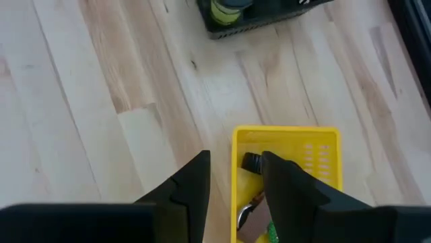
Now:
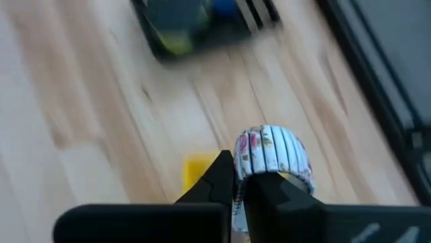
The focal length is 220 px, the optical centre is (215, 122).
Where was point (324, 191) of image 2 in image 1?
[362, 172]
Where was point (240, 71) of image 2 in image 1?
[286, 47]
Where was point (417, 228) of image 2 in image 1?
on the gripper
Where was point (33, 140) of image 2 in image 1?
[97, 104]
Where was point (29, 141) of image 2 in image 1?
[95, 104]
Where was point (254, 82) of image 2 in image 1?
[300, 58]
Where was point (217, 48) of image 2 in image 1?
[264, 22]
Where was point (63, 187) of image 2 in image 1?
[122, 147]
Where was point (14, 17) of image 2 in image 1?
out of view
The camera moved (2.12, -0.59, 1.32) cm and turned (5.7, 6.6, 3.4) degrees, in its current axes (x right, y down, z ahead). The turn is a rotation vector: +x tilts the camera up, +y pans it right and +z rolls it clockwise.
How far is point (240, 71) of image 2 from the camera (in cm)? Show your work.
Match in image 1: (286, 47)
Lens distortion: small
With the camera's turn undone = (286, 47) rotated by (-5.7, -6.6, -3.4) degrees = (254, 69)
Disparity in x = 254 − 240 = 14 px
Pixels from centre = 254 − 215 = 39 px
Depth = (focal length × move right − pixels from centre × move ahead) / disparity = (220 × 2.12 − 39 × 1.32) / 14 = (466.4 − 51.48) / 14 = 414.92 / 14 = 29.6 cm
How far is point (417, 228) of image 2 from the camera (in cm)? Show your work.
Match in image 1: it moves with the camera, so can't triangulate
Depth by eye ≈ 3.5 cm
